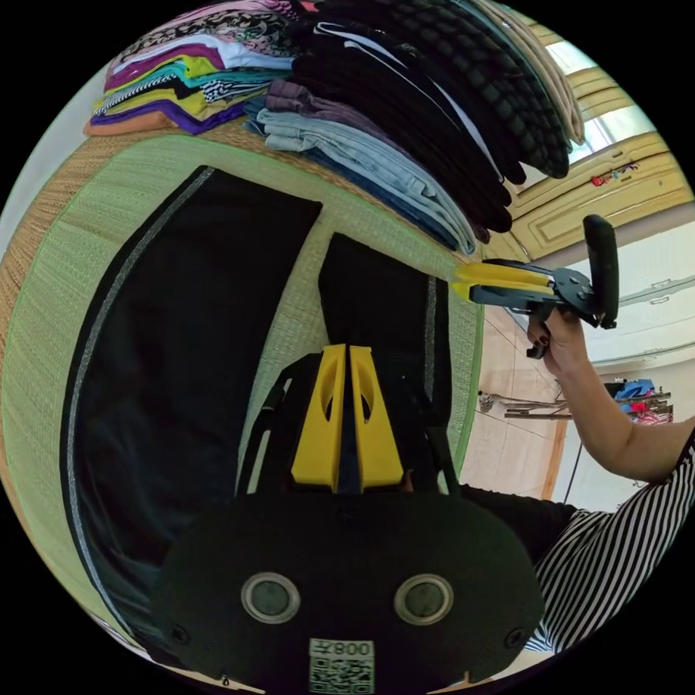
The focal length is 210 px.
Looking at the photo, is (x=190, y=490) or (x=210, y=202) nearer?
(x=190, y=490)

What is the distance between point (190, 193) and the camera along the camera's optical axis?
8.04 inches

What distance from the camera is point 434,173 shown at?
273 millimetres

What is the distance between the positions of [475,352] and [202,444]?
17.20 inches

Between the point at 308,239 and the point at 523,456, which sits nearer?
the point at 308,239

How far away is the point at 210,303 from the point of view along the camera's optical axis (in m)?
0.204

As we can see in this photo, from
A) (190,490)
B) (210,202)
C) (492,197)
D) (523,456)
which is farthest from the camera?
(523,456)

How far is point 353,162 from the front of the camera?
27.5cm

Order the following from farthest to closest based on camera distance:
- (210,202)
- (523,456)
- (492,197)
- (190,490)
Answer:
(523,456) > (492,197) > (210,202) > (190,490)

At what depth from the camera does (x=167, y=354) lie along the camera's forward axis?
17.5cm

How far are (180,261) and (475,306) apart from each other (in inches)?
19.31

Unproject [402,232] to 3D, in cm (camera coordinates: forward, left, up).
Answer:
(34.2, -9.7, 20.6)

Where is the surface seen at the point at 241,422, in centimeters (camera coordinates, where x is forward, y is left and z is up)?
(20.1, 11.2, -7.8)

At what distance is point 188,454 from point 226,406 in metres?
0.069

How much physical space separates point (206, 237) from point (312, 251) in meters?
0.140

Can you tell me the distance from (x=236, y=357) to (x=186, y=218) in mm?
202

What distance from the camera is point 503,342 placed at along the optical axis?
179.8 centimetres

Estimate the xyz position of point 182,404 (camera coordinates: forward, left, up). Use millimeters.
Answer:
(174, 169, -57)

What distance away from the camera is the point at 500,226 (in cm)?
33.2

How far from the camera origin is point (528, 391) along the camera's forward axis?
6.403 feet

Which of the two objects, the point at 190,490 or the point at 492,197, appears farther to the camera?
the point at 492,197

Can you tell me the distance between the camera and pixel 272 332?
23.1 cm

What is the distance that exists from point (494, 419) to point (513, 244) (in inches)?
57.88
